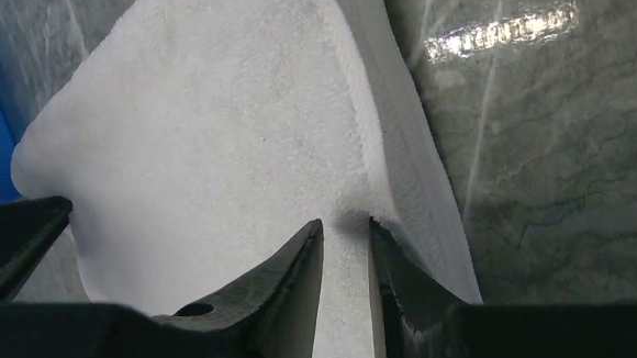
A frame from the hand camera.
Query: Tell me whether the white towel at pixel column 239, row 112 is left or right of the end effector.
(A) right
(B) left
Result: B
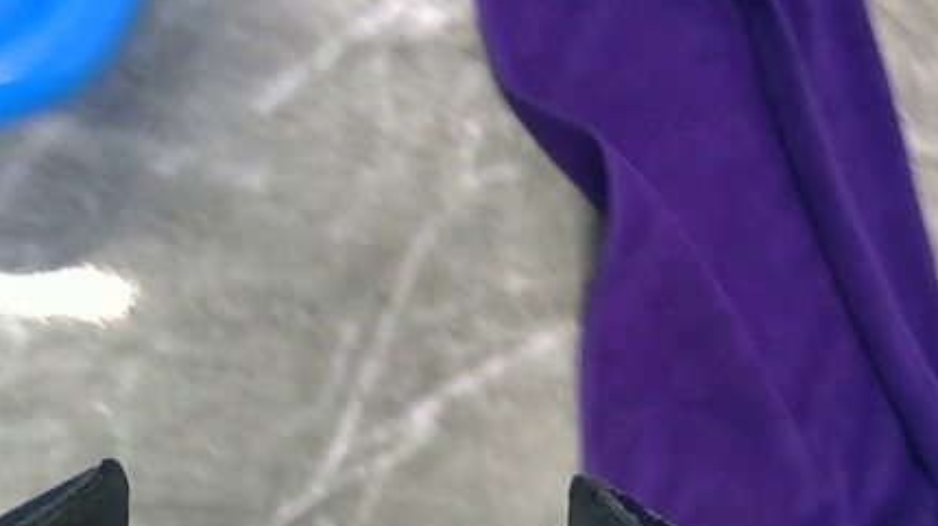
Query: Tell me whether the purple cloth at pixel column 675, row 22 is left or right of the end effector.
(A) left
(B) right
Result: B
